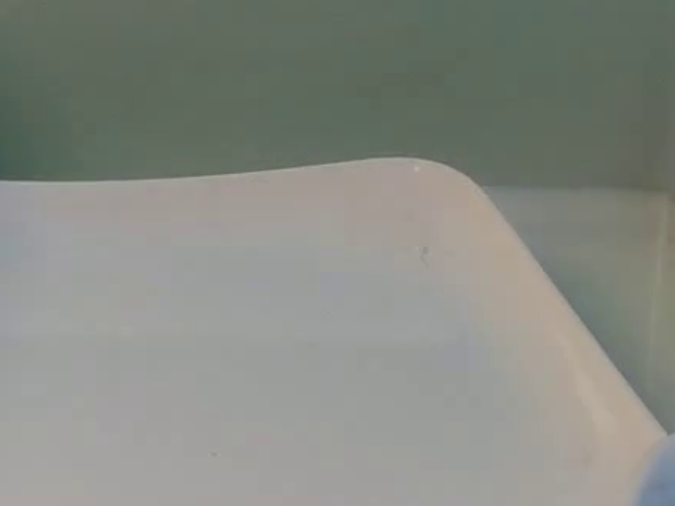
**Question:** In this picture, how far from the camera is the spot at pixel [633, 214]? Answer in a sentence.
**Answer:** The spot at pixel [633, 214] has a depth from the camera of 23.0 in.

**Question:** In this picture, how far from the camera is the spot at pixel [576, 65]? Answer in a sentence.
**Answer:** The spot at pixel [576, 65] has a depth from the camera of 22.7 in.

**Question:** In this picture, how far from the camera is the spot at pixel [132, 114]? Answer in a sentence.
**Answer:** The spot at pixel [132, 114] has a depth from the camera of 22.3 in.

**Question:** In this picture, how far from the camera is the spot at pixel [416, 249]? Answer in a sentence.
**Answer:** The spot at pixel [416, 249] has a depth from the camera of 18.2 in.

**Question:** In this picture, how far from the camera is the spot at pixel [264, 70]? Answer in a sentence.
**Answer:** The spot at pixel [264, 70] has a depth from the camera of 22.2 in.

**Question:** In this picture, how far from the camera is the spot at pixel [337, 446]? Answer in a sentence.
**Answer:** The spot at pixel [337, 446] has a depth from the camera of 14.5 in.

